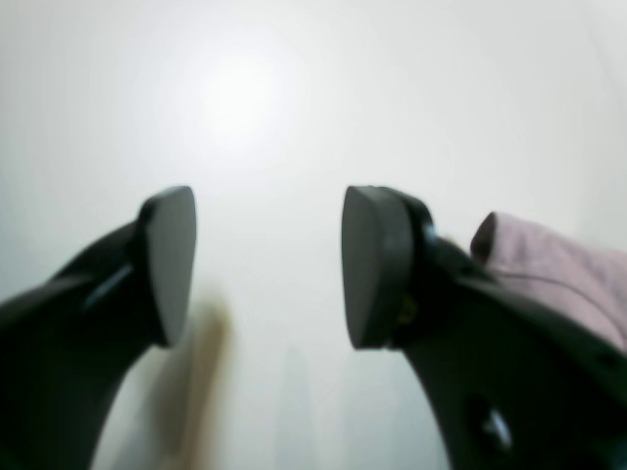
Question: Is the gap between the camera and the point at x=266, y=294 smaller than 39 cm? Reply YES or NO.
Answer: YES.

Question: Is the gap between the camera and the point at x=455, y=382 smaller than 20 cm? Reply YES or NO.
Answer: YES.

Question: Is the gap between the camera and the point at x=318, y=327 smaller than 30 cm? Reply YES or NO.
Answer: YES.

Question: Is the gap between the camera and the point at x=404, y=66 smaller than 10 cm? Reply YES or NO.
Answer: NO.

Question: Is the gap between the camera and the point at x=522, y=177 smaller than 10 cm? Reply YES or NO.
Answer: NO.

Question: Is the gap between the camera and the point at x=240, y=110 smaller than 37 cm? Reply YES or NO.
Answer: YES.

